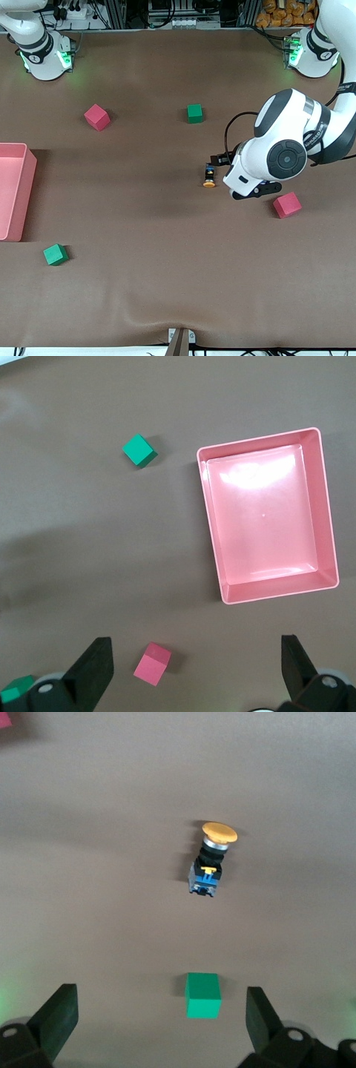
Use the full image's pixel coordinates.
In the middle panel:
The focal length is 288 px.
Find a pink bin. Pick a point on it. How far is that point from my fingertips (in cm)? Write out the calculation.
Where the fingertips would meet: pixel (196, 639), depth: about 16.4 cm
Pink bin: pixel (326, 516), depth: about 58.5 cm
Forward = object depth - fingertip depth = 58.5 - 16.4 = 42.1 cm
Right of the fingertips: about 23.5 cm
Down from the fingertips: about -9.8 cm
Distance = sqrt(forward^2 + right^2 + down^2) = sqrt(42.1^2 + 23.5^2 + (-9.8)^2) = 49.2 cm
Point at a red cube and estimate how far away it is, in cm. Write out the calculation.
Position in the image: (152, 663)
Opposite edges: (141, 658), (165, 670)
Size in pixels = sqrt((165 - 141)^2 + (670 - 658)^2) = 27 px
Actual size: about 6.0 cm
Depth = focal length * actual size / size in pixels = 288 * 6.0 / 27 = 64.0 cm
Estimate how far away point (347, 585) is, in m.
0.68
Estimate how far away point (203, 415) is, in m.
0.64
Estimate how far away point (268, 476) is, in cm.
65.1
